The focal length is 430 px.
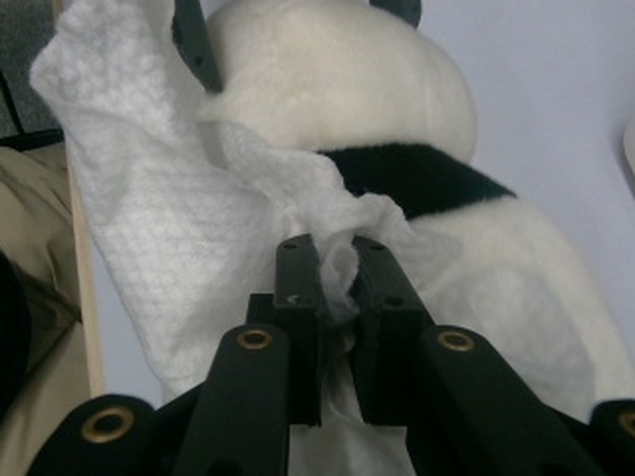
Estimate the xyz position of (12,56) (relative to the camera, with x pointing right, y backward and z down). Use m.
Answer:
(-0.801, -1.070, -0.479)

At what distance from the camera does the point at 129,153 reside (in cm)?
10.1

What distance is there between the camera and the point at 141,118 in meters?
0.101

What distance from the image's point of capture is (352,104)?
0.156m

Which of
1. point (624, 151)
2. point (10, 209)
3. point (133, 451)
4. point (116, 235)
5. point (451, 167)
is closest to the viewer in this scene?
point (133, 451)

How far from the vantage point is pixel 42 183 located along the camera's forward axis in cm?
34.5

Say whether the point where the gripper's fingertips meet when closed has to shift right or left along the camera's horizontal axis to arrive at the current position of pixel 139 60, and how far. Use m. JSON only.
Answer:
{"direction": "left", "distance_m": 0.042}

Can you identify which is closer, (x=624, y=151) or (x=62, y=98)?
(x=62, y=98)

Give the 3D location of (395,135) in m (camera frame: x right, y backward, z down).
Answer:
(0.029, -0.163, -0.038)

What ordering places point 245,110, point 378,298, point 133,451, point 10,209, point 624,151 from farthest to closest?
point 10,209 > point 624,151 > point 245,110 > point 378,298 > point 133,451

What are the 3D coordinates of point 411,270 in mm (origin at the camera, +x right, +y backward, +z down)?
(25, -118, 9)

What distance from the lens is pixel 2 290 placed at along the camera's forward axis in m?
0.298

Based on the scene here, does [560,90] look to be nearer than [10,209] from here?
Yes

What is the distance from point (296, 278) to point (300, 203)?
0.138 feet

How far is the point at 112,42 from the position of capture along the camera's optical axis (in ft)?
0.313

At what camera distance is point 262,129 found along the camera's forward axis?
14.2 cm

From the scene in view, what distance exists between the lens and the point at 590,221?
0.850 ft

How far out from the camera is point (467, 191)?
0.539 ft

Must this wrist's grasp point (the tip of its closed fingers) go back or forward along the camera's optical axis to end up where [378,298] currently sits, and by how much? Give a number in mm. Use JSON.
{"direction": "back", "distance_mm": 34}

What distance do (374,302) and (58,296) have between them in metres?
0.350

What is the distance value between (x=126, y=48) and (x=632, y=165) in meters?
0.285

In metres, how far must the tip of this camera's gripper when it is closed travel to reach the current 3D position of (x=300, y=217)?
0.016

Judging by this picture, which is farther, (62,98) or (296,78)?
(296,78)

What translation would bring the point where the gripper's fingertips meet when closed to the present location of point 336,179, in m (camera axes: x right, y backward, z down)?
(0.005, -0.009, -0.023)

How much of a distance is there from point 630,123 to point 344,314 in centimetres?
26.4

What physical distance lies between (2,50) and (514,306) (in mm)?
1400

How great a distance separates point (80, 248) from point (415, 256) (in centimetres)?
19.7
